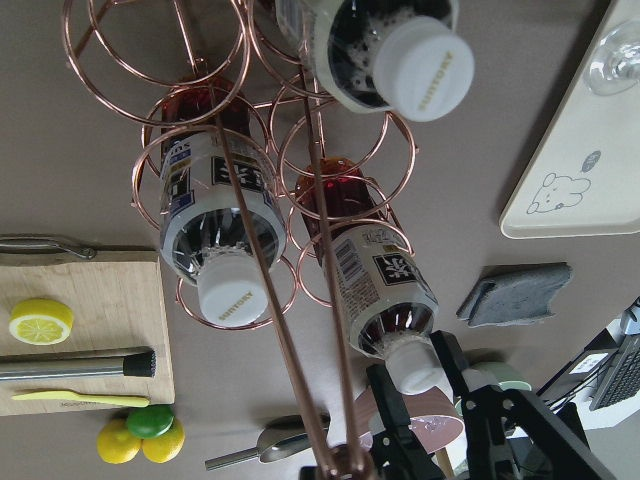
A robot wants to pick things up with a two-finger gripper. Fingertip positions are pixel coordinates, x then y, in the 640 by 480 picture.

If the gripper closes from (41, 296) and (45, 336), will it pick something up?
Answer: Yes

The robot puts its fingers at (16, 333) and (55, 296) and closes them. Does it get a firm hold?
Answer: Yes

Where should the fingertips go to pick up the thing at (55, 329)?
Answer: [[0, 311], [82, 323]]

